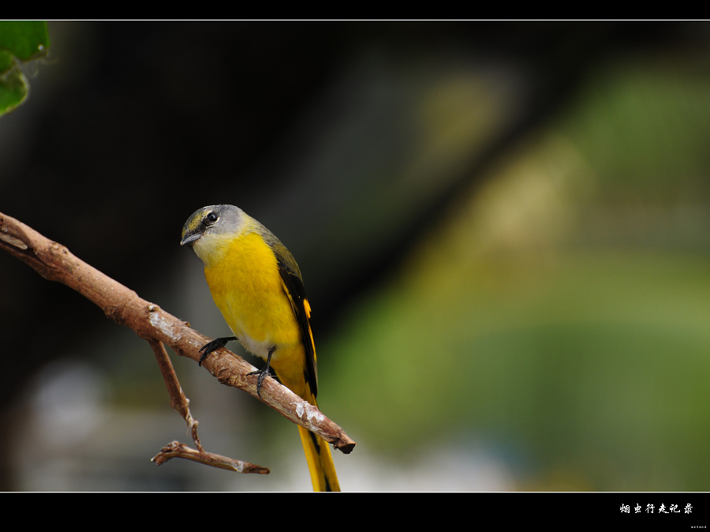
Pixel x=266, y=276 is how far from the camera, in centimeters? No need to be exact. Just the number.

33

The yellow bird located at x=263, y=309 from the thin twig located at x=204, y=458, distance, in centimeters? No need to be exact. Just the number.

8

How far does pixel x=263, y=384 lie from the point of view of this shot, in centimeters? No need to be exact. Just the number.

28

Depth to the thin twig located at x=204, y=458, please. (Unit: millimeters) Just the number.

272

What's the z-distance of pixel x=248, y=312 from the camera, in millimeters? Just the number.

327

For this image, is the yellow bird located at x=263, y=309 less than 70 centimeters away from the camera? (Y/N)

Y

